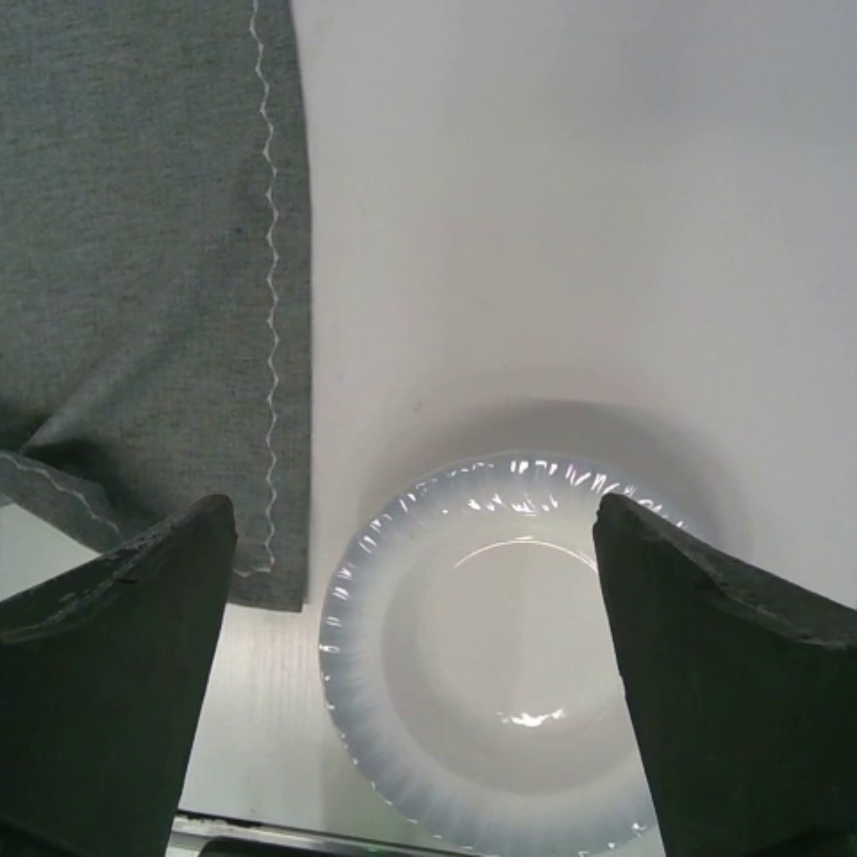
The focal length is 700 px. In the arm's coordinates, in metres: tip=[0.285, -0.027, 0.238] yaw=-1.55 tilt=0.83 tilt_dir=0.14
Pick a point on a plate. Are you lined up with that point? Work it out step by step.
Plate: at (470, 670)
Spot straight below the gripper: (471, 428)
Gap right in the picture: about 0.000 m
Gap up in the picture: about -0.133 m
Picture right, in the arm's axes = (cos(yaw), sin(yaw)) = (cos(-1.55), sin(-1.55)) = (0.021, -1.000)
Picture up, in the arm's axes = (-sin(yaw), cos(yaw)) = (1.000, 0.021)
Move = gap right * picture right + gap up * picture up = 0.000 * (0.021, -1.000) + (-0.133) * (1.000, 0.021) = (-0.133, -0.003) m
Goal = tip + move = (0.285, -0.027) + (-0.133, -0.003) = (0.152, -0.030) m
Distance to move = sqrt((-0.133)^2 + (-0.003)^2) = 0.133 m
Lined up (within 0.02 m)? 0.133 >= 0.02, so no
